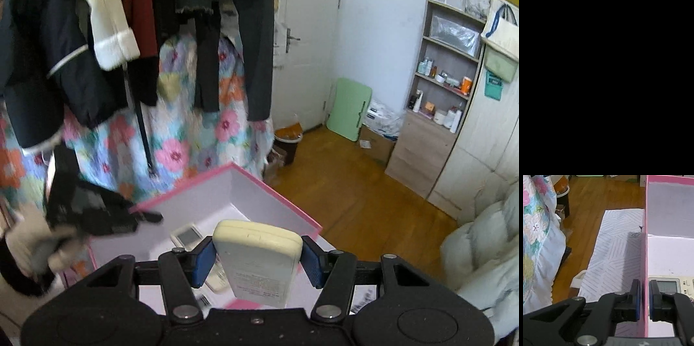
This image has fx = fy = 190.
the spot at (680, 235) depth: 31.3 cm
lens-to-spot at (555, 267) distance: 116.1 cm
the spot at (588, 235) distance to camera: 148.5 cm
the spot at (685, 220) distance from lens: 28.9 cm
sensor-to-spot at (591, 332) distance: 6.8 cm
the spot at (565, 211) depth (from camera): 162.6 cm
